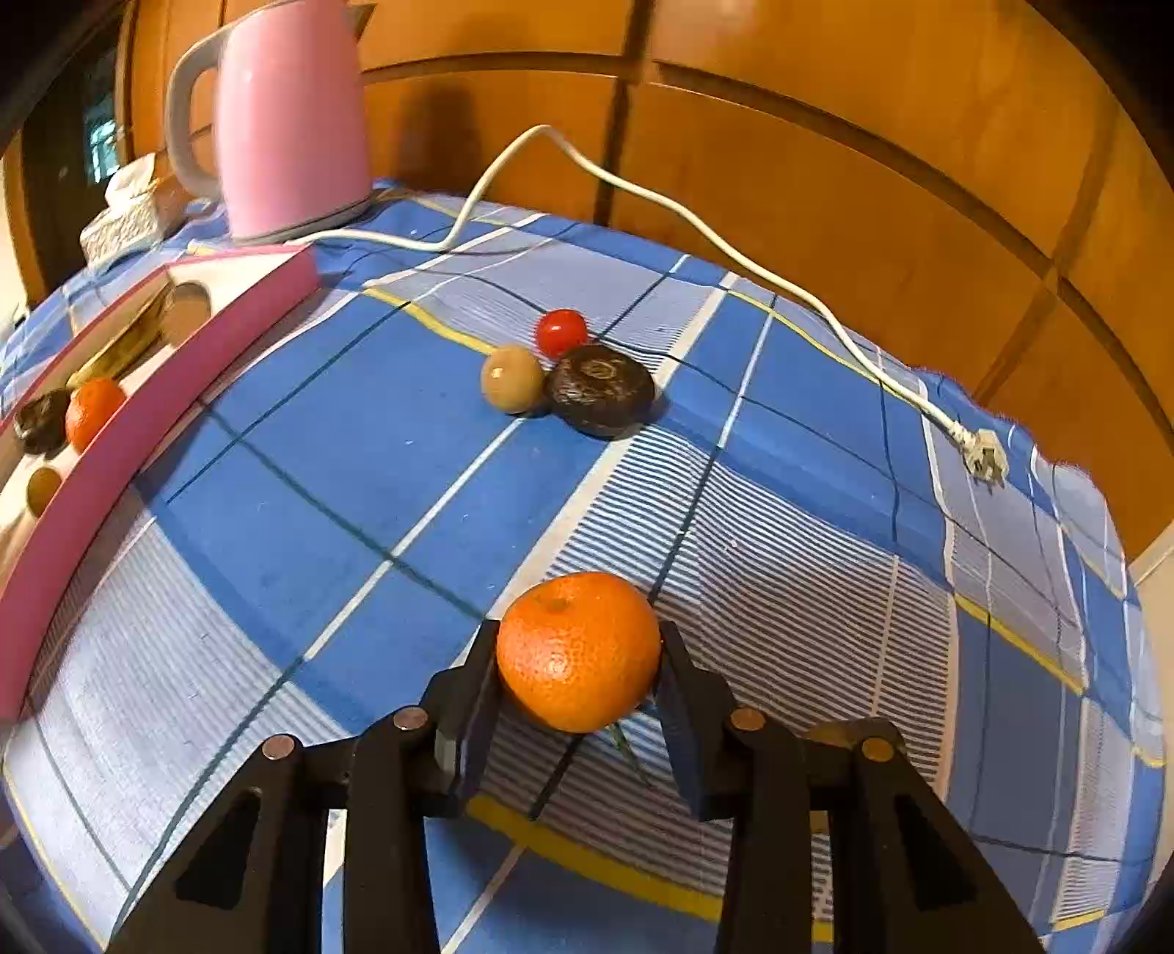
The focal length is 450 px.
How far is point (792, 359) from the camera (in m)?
0.241
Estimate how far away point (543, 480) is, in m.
0.163
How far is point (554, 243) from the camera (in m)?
0.292
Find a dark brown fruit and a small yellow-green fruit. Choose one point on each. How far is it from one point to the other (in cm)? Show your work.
Dark brown fruit: at (596, 389), depth ~ 16.8 cm
Small yellow-green fruit: at (511, 372), depth ~ 16.8 cm
Gap across the image ~ 3.4 cm
Depth gap = 16.8 - 16.8 = 0.0 cm
Distance = sqrt(gap across the image**2 + depth gap**2) = sqrt(3.4**2 + 0.0**2) = 3.4 cm
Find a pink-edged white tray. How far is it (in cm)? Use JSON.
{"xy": [254, 286], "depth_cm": 16.6}
